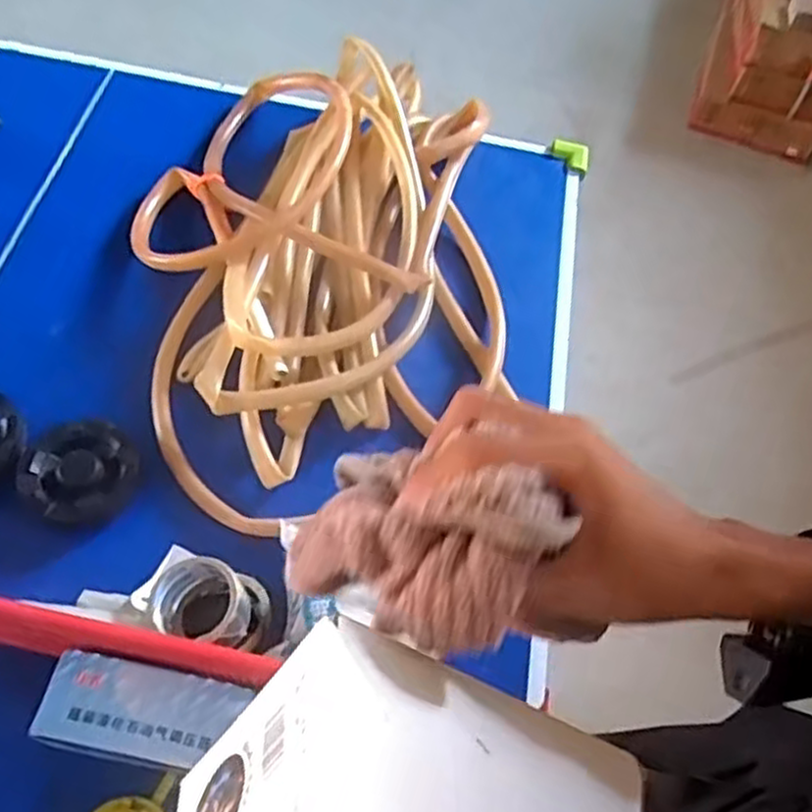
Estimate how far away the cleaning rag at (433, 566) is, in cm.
32.0
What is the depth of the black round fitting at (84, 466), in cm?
83.9
